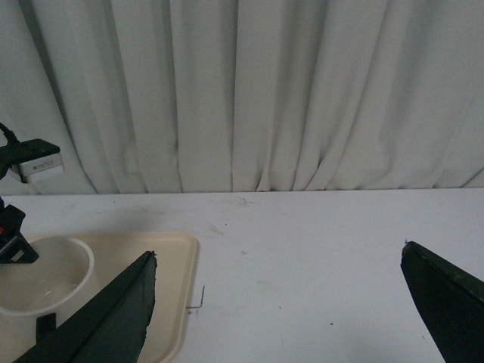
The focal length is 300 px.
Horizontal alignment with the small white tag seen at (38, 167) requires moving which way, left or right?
left
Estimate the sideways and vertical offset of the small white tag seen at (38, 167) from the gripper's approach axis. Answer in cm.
22.1 left; 7.0 down
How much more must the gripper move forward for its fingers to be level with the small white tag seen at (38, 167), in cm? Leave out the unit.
20.1
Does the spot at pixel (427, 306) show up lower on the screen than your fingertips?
yes
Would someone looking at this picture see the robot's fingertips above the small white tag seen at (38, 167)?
no
